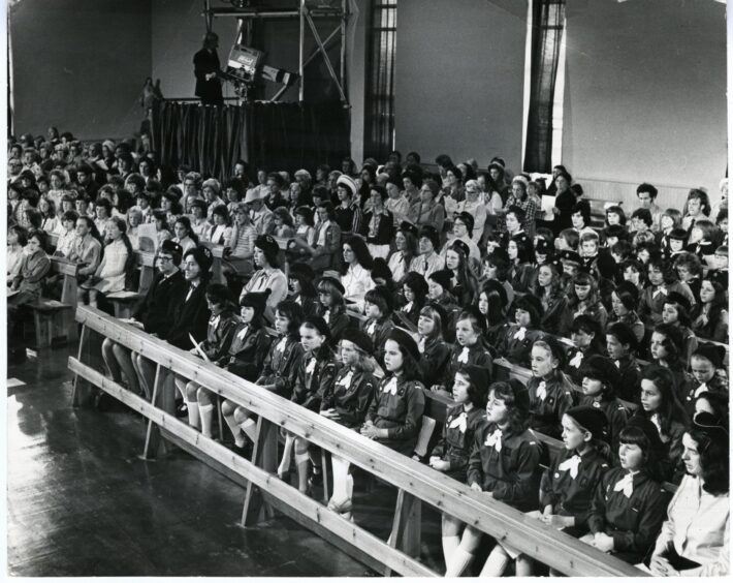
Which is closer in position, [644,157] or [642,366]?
[642,366]

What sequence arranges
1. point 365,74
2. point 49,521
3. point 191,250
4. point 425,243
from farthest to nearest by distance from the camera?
point 365,74 > point 425,243 > point 191,250 > point 49,521

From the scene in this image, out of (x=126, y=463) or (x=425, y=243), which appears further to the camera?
(x=425, y=243)

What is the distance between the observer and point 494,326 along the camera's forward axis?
6.69 metres

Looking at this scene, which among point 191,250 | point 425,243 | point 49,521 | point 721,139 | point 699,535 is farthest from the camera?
point 721,139

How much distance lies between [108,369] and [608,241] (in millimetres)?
4744

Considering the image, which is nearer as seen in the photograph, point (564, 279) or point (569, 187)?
point (564, 279)

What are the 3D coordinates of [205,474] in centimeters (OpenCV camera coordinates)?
(-107, 122, 592)

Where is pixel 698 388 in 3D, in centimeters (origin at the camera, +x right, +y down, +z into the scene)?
(190, 55, 508)

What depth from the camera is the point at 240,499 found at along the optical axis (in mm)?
5551

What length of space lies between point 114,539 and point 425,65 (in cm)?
1132

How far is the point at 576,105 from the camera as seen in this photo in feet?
39.8

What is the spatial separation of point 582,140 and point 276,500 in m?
8.25

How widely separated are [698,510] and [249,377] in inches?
131

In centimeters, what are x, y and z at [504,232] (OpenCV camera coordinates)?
(150, -65, 965)

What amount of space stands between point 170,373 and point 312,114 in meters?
9.30

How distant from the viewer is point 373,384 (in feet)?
17.7

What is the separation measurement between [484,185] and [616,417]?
6.73 metres

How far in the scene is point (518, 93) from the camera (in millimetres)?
13820

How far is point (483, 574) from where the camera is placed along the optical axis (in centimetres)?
407

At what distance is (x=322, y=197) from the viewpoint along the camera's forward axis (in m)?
10.9

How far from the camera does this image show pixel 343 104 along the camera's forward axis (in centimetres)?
1545

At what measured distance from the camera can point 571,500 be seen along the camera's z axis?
4273 mm
